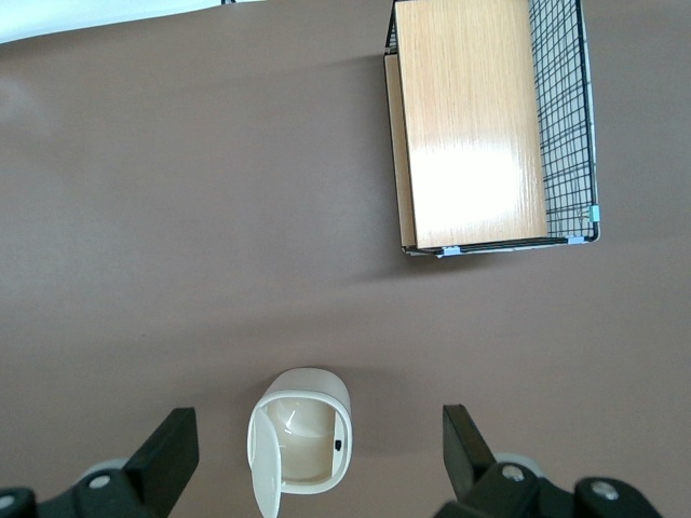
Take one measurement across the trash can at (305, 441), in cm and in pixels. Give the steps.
Actual span ≈ 13.5 cm
Endpoints: (246, 445), (352, 438)
Span in pixels = √((352 - 246)² + (445 - 438)²) = 106 px
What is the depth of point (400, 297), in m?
0.656
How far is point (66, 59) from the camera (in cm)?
64.7
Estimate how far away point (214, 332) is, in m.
0.659
